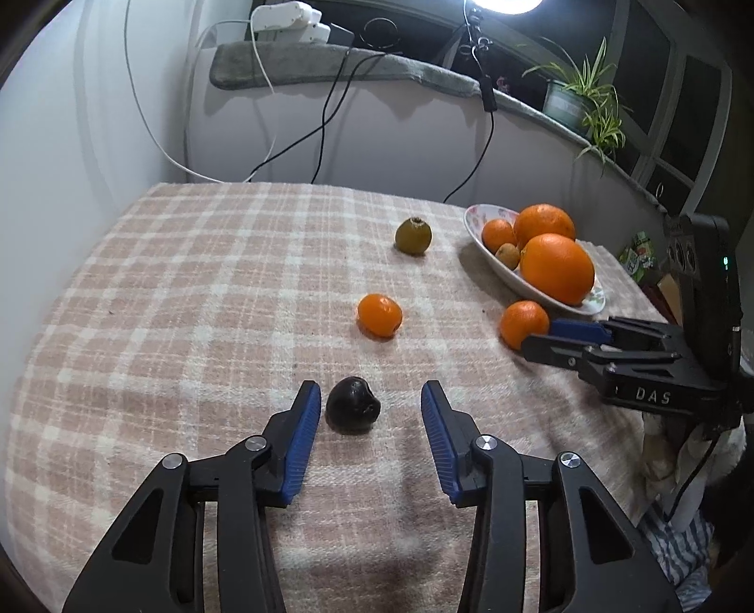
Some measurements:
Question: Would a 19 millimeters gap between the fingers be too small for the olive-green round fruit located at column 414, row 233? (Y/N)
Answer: Y

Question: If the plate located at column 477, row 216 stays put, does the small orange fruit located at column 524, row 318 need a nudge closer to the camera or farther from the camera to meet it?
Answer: farther

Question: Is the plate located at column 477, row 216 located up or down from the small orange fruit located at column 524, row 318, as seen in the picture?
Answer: up

